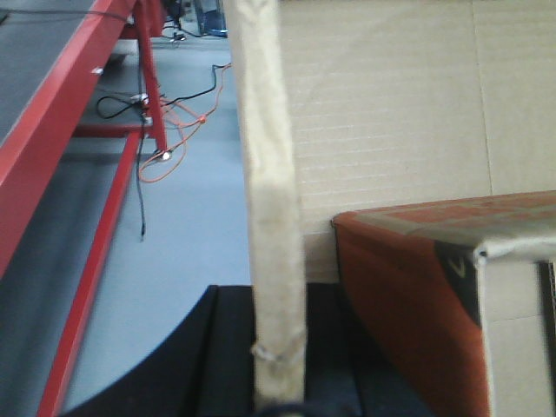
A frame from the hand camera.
The orange-red carton at (408, 279) sits 0.14 m from the camera.
The range from the camera to the point at (452, 283) is 0.12 m.
When the point at (38, 294) and the point at (466, 75) are compared by camera distance, the farther is the point at (38, 294).
The point at (371, 148) is at a depth of 0.25 m.
The distance between the lens and the point at (174, 195) is 1.44 m.
The orange-red carton at (408, 279) and the point at (174, 195) sit about 1.35 m from each other.
The picture puts the point at (367, 45) at a depth of 0.25 m.
The picture puts the point at (436, 182) at a depth of 0.25 m.
